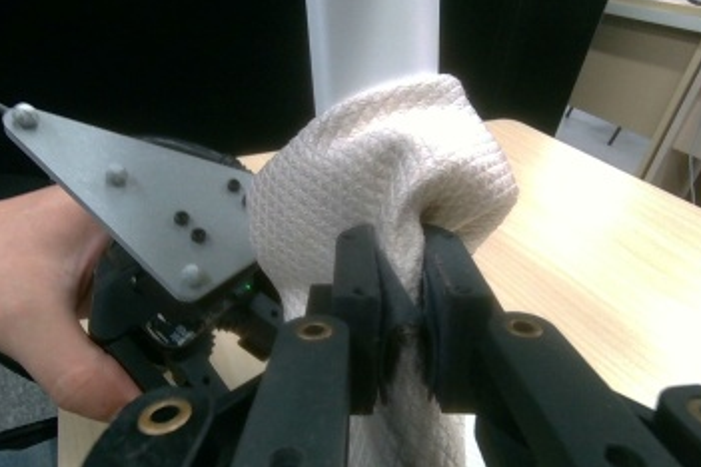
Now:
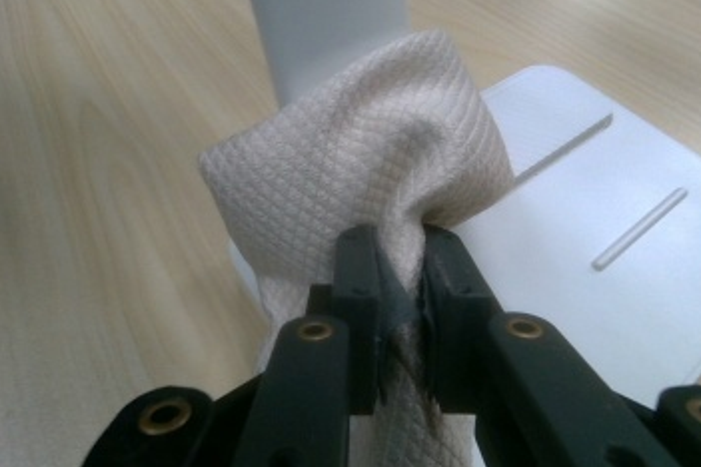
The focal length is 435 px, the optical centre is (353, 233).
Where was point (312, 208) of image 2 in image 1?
moved
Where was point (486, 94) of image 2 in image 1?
hidden
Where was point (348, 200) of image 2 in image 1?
moved
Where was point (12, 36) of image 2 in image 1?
hidden
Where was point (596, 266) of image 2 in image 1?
out of view
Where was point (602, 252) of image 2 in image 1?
out of view
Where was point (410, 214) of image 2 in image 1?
moved
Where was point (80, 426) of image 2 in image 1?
out of view
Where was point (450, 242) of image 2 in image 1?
on the gripper
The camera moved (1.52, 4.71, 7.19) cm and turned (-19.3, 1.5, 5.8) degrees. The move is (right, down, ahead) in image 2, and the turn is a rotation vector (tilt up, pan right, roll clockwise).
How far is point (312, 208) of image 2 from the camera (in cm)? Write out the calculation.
Match in image 1: it moved, so can't triangulate
Depth ~ 9.5 cm
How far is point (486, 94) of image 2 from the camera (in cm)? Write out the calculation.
Match in image 1: hidden, so can't triangulate
Depth ~ 18.0 cm
